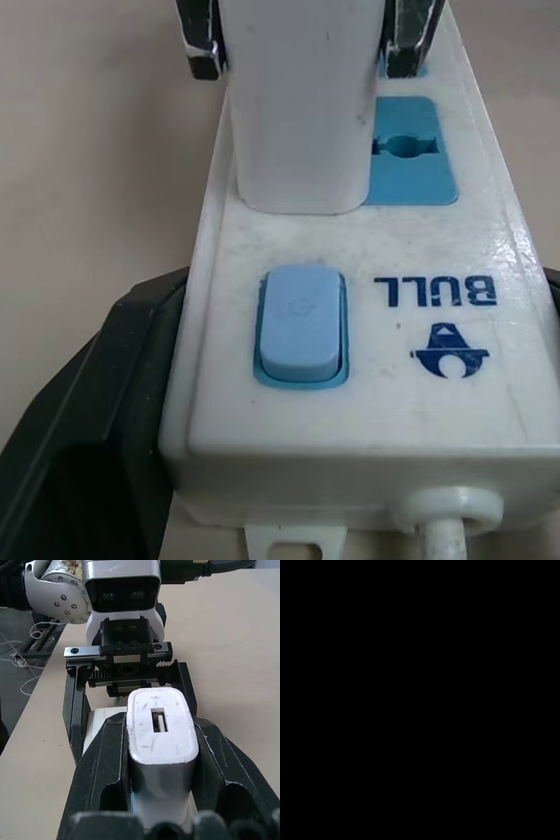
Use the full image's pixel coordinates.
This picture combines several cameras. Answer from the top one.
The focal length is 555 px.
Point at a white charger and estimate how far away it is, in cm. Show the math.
Location: (299, 63)
Edges: (228, 61), (376, 61)
Apparent size = 376 − 228 = 148 px
True size ≈ 2.1 cm
Distance = focal length × true size / apparent size = 555 × 2.1 / 148 = 7.9 cm
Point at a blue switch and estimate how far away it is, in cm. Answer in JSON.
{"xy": [299, 324], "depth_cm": 7.7}
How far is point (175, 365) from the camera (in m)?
0.078
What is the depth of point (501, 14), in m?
0.209
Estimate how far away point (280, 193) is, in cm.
9.2
